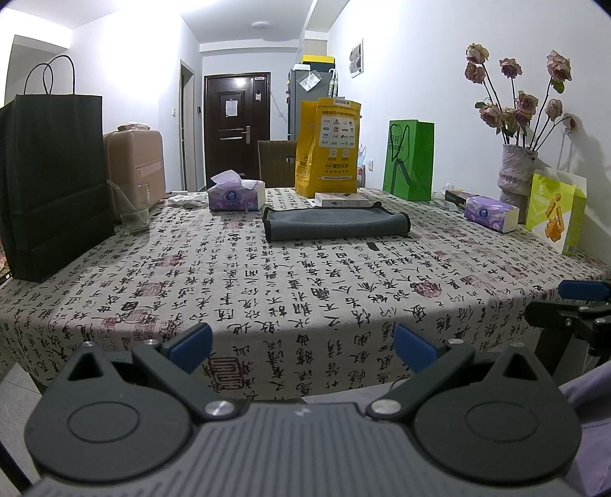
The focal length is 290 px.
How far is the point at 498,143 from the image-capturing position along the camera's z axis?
84.7cm

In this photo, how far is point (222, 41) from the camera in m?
3.580

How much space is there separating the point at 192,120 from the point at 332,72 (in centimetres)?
228.5

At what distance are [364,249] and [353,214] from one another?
0.602ft

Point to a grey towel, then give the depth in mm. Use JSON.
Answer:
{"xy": [336, 226], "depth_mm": 522}

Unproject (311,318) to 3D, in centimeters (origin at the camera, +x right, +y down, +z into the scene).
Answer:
(0.8, 6.7, 30.1)

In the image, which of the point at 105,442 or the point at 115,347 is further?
the point at 115,347

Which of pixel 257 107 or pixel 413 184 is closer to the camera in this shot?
pixel 413 184

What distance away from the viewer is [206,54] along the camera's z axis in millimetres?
3793

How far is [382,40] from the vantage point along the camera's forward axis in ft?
5.326

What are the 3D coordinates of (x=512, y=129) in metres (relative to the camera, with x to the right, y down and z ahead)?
(0.624, -0.375, 0.622)

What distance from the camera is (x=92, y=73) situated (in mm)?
1721

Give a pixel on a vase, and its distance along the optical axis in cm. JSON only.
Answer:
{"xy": [517, 172], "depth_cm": 64.3}

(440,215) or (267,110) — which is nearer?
(440,215)

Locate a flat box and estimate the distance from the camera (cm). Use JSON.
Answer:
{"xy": [341, 199], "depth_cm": 73.7}

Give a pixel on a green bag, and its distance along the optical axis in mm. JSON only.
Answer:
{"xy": [411, 161], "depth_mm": 826}

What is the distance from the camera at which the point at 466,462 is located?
3.7 centimetres

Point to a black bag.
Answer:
(53, 183)

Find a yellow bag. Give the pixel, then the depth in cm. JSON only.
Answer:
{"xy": [328, 149], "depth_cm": 78.2}

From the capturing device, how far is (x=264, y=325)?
287 millimetres

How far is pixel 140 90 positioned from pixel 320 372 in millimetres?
3232

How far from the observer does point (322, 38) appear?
3131 mm

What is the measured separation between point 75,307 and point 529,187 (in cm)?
106.1
